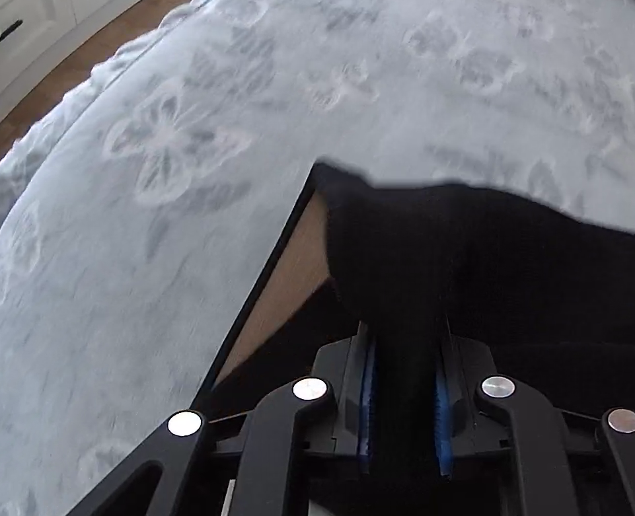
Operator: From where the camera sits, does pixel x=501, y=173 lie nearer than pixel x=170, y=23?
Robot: Yes
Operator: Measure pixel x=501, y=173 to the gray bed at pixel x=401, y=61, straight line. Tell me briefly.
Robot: Close to 14.3 cm.
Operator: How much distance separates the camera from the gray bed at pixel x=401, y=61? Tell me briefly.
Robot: Its depth is about 33.7 cm.
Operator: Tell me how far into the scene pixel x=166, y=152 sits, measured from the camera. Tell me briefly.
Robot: Roughly 27.0 cm from the viewpoint.
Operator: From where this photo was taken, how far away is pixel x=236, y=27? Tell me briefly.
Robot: Roughly 34.4 cm from the viewpoint.
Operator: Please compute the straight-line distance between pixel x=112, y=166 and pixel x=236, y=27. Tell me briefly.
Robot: I get 18.6 cm.
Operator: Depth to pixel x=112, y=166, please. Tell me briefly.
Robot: 26.3 cm or so.
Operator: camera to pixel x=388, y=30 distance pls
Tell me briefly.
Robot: 36.1 cm or so.
